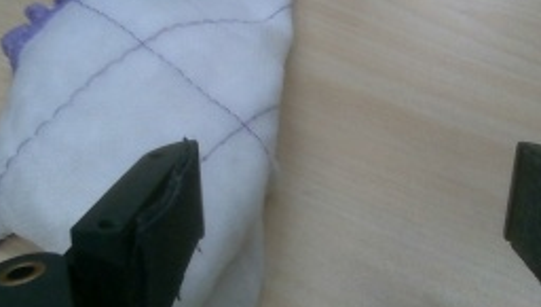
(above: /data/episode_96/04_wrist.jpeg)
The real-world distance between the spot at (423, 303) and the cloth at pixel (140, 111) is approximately 0.102 m.
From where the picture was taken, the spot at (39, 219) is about 0.118 m away.
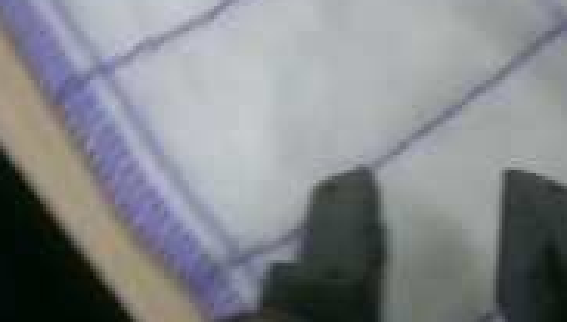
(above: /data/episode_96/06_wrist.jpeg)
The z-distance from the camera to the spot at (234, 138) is 0.142 m.
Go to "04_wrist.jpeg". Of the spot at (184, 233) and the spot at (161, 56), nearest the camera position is the spot at (184, 233).
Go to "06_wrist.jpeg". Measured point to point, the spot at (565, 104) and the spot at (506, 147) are 0.016 m apart.
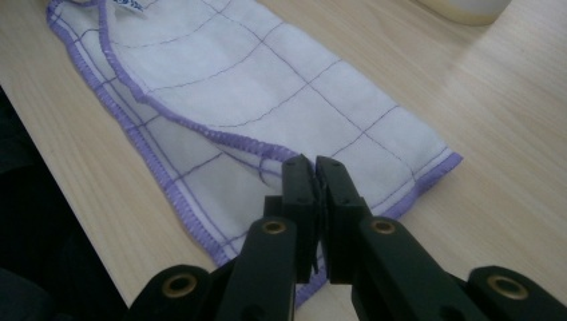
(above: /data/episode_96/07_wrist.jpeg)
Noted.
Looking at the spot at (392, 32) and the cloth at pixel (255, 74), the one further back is the spot at (392, 32).
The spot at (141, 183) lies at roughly 0.156 m from the camera.
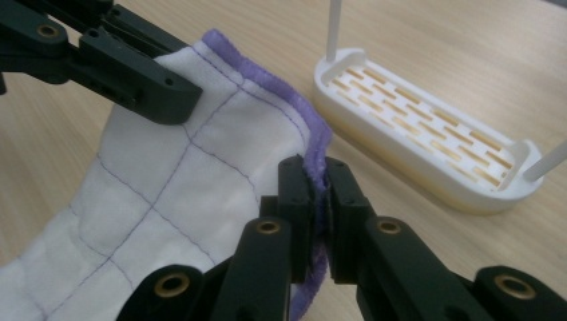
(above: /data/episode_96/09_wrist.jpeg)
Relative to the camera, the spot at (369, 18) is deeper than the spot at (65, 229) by 0.127 m.
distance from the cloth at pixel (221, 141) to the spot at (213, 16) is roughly 0.251 m
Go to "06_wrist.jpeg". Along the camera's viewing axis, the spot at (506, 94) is 0.141 m out.
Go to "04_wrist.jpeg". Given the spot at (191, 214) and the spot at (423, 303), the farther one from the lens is the spot at (423, 303).
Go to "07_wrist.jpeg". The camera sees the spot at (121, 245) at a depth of 0.141 m.
